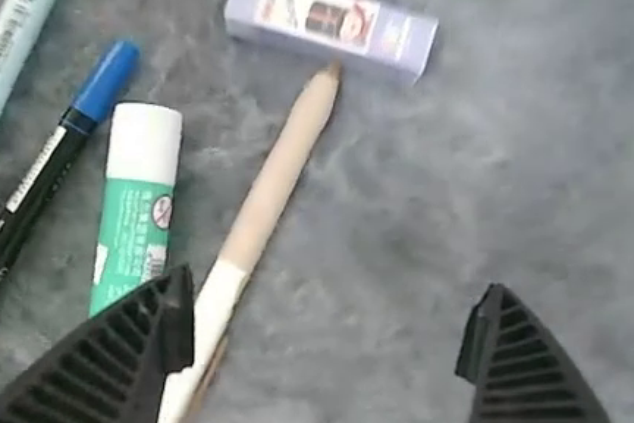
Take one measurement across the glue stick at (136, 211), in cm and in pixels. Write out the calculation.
True size ≈ 1.9 cm
Edges: (101, 207), (170, 215)
Size in pixels = √((170 − 101)² + (215 − 207)²) = 69 px
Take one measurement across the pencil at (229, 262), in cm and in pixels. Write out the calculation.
True size ≈ 1.1 cm
Edges: (217, 257), (251, 272)
Size in pixels = √((251 − 217)² + (272 − 257)²) = 37 px
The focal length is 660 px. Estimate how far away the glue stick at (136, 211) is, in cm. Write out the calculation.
Depth = focal length × true size ÷ size in pixels = 660 × 1.9 ÷ 69 = 18.2 cm
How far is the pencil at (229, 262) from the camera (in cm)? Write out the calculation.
Depth = focal length × true size ÷ size in pixels = 660 × 1.1 ÷ 37 = 19.6 cm
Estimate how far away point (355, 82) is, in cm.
20.4
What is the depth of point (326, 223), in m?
0.196
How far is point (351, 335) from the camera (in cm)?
19.0
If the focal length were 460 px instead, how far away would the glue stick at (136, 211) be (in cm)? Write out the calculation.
Depth = focal length × true size ÷ size in pixels = 460 × 1.9 ÷ 69 = 12.7 cm
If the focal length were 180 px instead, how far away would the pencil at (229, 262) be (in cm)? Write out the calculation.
Depth = focal length × true size ÷ size in pixels = 180 × 1.1 ÷ 37 = 5.4 cm
